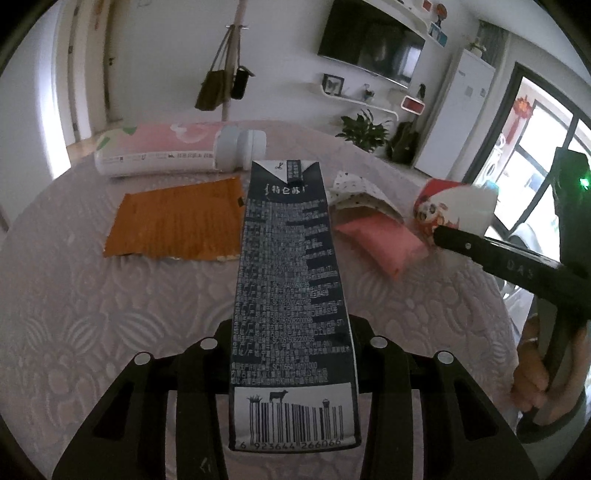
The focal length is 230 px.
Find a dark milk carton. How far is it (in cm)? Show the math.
Pixel: (292, 288)
Endpoints: (234, 307), (345, 305)
Apparent size = sqrt((345 - 234)^2 + (307 - 305)^2) = 111 px
Real size ≈ 4.6 cm
Depth = focal length * real size / apparent size = 230 * 4.6 / 111 = 9.5 cm
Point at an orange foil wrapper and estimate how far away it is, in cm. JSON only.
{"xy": [177, 222], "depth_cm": 14.9}
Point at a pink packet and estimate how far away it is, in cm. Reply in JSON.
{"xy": [381, 240], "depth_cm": 15.6}
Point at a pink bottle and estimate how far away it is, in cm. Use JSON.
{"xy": [166, 151], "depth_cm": 15.7}
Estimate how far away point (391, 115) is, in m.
1.867
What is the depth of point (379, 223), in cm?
16.4
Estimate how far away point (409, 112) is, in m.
1.888
